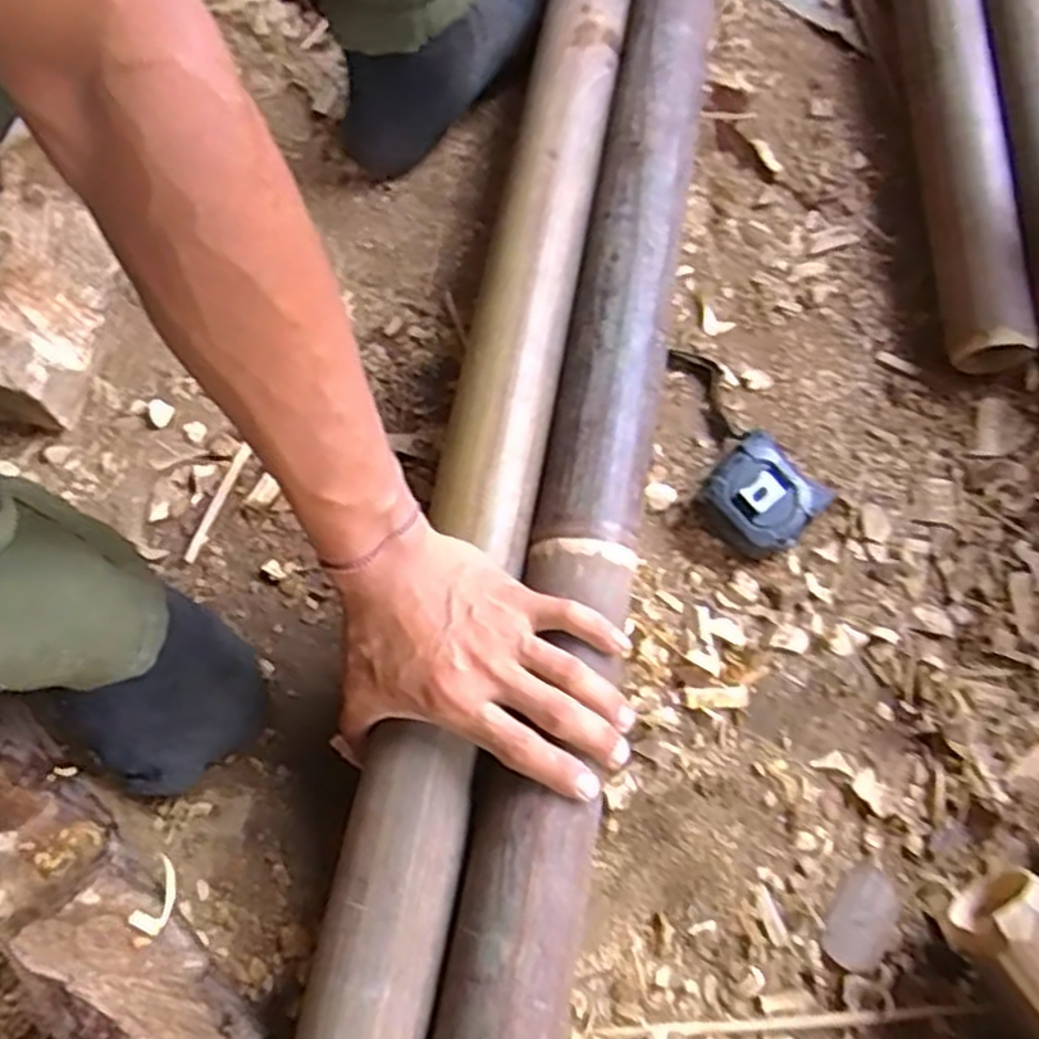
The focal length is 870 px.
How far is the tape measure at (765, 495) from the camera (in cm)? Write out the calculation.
Edge pixels: (717, 462), (801, 536)
Actual span: about 7.1 cm
Span in the image = sqrt((801 - 717)^2 + (536 - 462)^2) = 112 px
Depth = focal length * actual span / span in the image = 870 * 7.1 / 112 = 55.2 cm
